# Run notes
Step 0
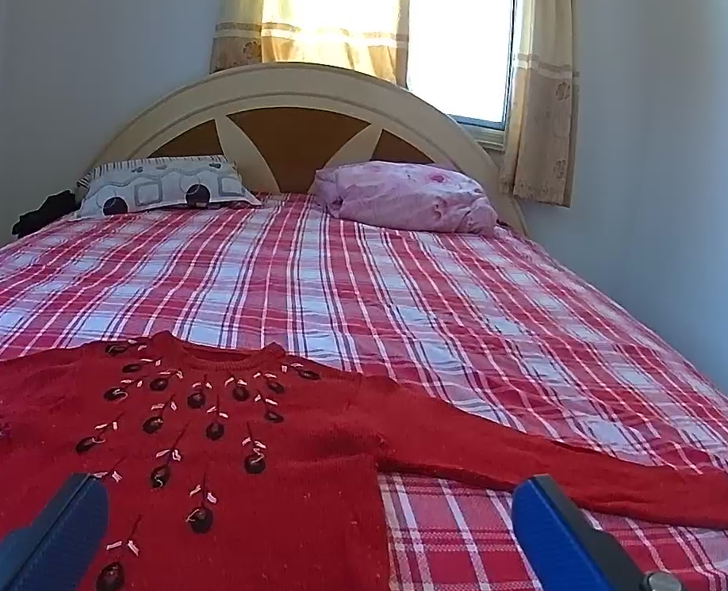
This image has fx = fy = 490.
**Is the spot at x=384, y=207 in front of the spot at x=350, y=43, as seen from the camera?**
Yes.

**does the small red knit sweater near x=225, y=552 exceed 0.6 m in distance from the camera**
No.

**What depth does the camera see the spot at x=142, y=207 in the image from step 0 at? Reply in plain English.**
Somewhere near 1.43 m.

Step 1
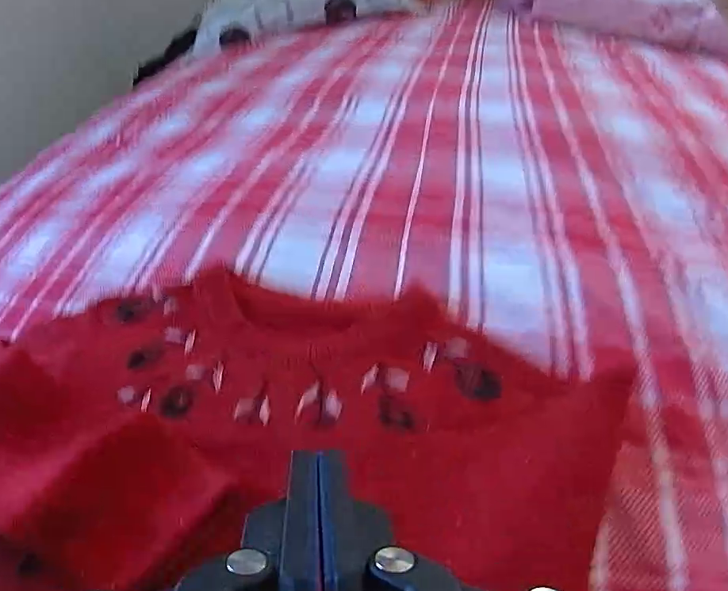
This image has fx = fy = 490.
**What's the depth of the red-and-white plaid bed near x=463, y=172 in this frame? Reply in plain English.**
Estimated at 0.45 m.

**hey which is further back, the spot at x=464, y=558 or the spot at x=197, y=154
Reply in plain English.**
the spot at x=197, y=154

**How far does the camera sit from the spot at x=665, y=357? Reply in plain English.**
I'd estimate 0.26 m.

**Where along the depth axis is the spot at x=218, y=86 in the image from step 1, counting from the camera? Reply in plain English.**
0.82 m from the camera.

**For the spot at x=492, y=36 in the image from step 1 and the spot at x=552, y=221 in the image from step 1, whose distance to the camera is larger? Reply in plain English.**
The farther one is the spot at x=492, y=36 in the image from step 1.

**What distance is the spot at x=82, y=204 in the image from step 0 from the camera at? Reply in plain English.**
1.40 m.

